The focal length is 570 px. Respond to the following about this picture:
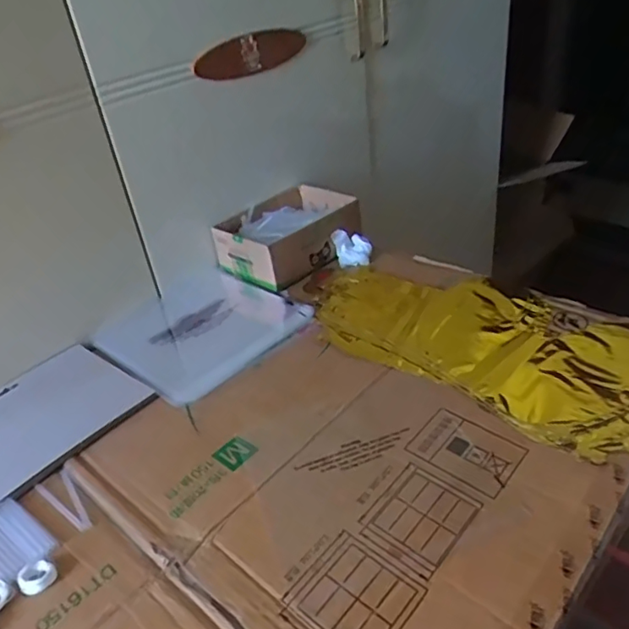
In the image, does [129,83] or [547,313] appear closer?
[547,313]

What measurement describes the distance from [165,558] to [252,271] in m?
0.43

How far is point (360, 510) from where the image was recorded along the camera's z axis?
48.6 cm

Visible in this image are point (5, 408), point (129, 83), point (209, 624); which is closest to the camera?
point (209, 624)

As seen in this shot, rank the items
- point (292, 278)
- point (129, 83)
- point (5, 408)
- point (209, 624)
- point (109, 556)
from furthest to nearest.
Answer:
point (129, 83) > point (292, 278) > point (5, 408) > point (109, 556) > point (209, 624)

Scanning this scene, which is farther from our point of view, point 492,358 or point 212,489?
point 492,358

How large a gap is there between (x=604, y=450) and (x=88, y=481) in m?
0.48

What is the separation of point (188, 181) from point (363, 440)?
816 mm

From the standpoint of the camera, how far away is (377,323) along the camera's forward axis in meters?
0.71

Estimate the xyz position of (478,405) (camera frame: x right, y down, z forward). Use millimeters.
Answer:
(165, 91, 574)

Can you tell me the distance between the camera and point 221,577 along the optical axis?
44.5 cm

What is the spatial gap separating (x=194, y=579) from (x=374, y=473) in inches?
6.88

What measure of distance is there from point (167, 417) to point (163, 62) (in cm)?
81.8

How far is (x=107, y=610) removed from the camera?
43.2cm

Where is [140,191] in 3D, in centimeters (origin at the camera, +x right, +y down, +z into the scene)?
(-37.2, -26.3, 123.2)

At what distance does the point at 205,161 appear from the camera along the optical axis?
45.12 inches

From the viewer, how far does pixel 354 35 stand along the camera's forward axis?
923 mm

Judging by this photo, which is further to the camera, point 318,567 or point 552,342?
point 552,342

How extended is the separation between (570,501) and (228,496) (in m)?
0.29

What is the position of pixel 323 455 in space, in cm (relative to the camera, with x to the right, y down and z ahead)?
(0.8, 13.1, 53.6)

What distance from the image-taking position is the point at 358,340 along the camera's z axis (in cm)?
67.8

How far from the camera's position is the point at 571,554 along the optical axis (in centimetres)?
43.9

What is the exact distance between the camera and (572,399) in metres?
0.58
